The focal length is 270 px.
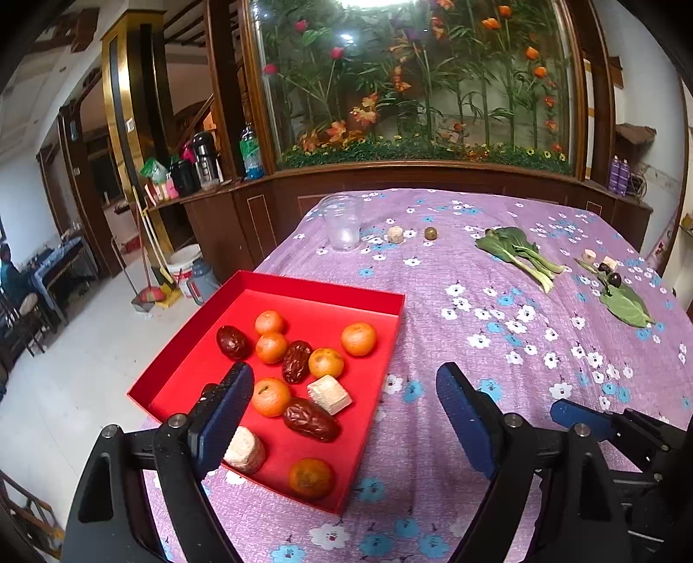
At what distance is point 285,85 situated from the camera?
3.625 ft

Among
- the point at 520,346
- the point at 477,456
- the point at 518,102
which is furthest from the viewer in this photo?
the point at 518,102

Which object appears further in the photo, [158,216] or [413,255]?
[158,216]

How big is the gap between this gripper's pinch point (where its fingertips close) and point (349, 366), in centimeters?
13.6

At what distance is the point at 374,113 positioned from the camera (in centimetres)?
111.5

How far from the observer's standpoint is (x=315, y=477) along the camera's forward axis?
5.97 inches

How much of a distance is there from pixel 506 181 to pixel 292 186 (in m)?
1.16

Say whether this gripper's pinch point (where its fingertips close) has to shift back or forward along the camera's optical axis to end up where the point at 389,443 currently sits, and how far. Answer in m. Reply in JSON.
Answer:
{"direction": "forward", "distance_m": 0.062}

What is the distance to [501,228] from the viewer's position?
17.38 inches

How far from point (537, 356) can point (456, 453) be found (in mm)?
148

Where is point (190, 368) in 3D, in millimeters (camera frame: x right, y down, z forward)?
(-179, 88, 261)

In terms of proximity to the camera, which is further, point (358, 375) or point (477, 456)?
point (358, 375)

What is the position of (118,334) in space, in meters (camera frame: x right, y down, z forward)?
(-1.828, 0.342, 1.546)

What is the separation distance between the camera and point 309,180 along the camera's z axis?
1353 millimetres

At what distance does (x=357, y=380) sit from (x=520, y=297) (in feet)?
0.81

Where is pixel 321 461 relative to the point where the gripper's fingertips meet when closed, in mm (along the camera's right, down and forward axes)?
(-18, 89, 35)

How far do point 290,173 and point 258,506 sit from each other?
1457 millimetres

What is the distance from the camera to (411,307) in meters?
0.33

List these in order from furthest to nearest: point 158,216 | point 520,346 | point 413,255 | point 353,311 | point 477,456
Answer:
point 158,216 → point 413,255 → point 353,311 → point 520,346 → point 477,456

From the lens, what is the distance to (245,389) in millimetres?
99

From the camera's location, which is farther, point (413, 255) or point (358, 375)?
point (413, 255)

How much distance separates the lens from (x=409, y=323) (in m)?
0.30

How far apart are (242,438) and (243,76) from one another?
1.87 meters

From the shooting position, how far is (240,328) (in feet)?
1.03

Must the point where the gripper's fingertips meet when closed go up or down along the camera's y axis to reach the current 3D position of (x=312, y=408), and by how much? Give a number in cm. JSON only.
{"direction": "down", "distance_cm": 5.9}

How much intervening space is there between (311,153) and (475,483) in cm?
151.0

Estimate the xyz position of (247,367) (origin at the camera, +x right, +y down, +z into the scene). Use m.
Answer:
(-0.041, 0.032, 0.104)
